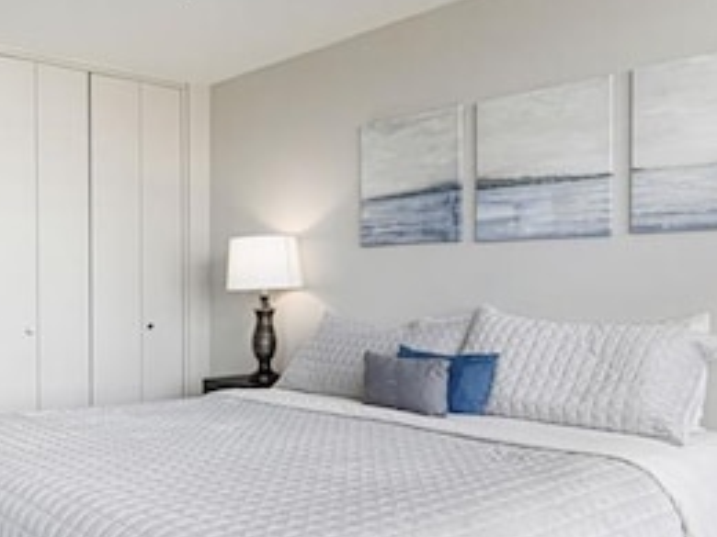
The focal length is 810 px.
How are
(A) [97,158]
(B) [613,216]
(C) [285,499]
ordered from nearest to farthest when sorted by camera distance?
(C) [285,499]
(B) [613,216]
(A) [97,158]

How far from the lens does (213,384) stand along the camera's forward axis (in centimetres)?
425

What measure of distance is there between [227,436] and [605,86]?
1.89 m

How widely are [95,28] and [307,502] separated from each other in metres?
2.87

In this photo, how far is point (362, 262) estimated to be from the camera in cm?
400

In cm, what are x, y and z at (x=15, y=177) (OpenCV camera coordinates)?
(-177, -47, 399)

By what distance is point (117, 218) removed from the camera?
4.47 meters

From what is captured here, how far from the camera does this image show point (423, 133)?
3713mm

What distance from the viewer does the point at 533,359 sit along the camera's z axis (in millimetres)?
2849

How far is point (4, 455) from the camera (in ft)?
6.83

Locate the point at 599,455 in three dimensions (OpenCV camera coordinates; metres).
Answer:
(0.62, 0.49, 2.17)

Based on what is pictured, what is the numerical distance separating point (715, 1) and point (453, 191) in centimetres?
118

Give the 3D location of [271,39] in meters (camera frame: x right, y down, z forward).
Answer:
(-0.45, -1.14, 4.09)

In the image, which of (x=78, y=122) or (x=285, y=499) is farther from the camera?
(x=78, y=122)

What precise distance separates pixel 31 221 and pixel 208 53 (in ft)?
4.21

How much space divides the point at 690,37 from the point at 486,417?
1.47 m

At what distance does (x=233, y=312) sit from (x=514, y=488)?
314 cm

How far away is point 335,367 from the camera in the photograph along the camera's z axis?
3435 millimetres

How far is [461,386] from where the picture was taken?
287 centimetres

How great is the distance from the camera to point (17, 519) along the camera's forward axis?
5.61 feet

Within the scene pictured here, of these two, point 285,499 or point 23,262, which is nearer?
point 285,499

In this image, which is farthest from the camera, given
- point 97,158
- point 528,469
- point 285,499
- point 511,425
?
point 97,158

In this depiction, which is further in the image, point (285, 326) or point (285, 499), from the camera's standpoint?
point (285, 326)
